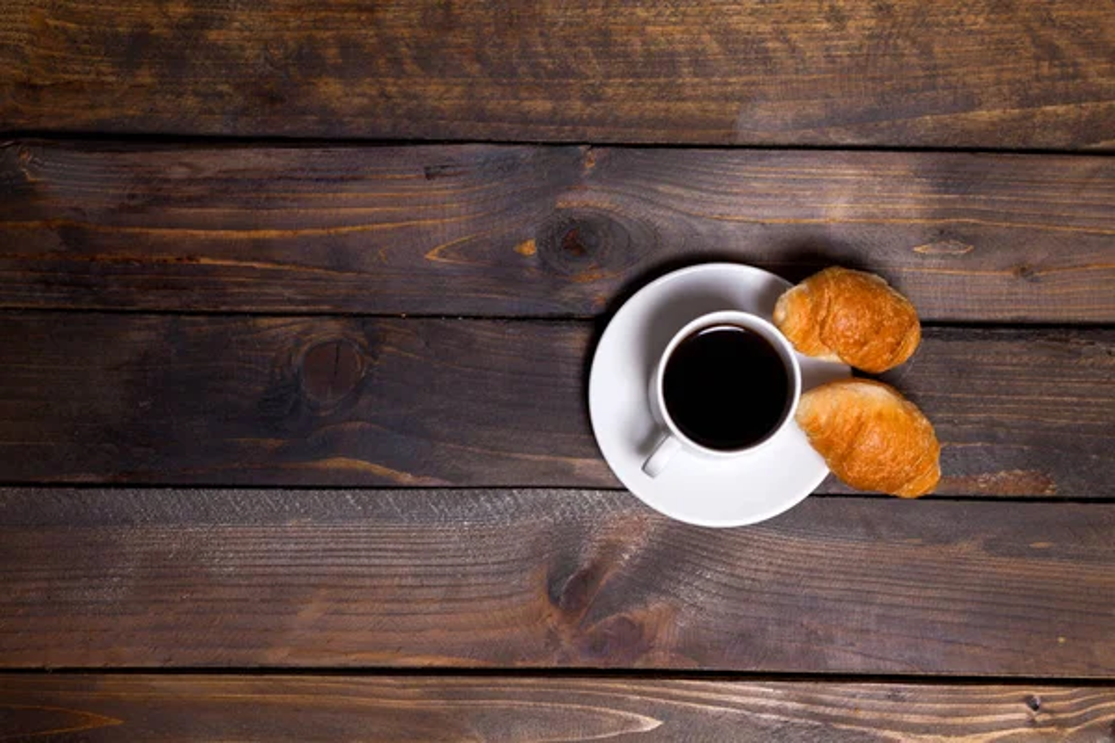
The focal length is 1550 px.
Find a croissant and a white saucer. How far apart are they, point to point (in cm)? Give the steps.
Croissant: at (872, 437), depth ~ 85.3 cm
White saucer: at (640, 430), depth ~ 89.0 cm
Offset across the image ~ 12.6 cm
Depth offset = 89.0 - 85.3 = 3.7 cm
Straight-line distance = sqrt(offset across the image**2 + depth offset**2) = sqrt(12.6**2 + 3.7**2) = 13.1 cm
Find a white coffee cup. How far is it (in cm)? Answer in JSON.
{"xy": [668, 422], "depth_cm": 83.5}
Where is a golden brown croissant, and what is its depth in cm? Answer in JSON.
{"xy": [850, 320], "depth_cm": 85.8}
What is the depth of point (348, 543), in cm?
91.8
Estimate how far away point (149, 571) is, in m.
0.918
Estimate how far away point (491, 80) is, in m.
0.929
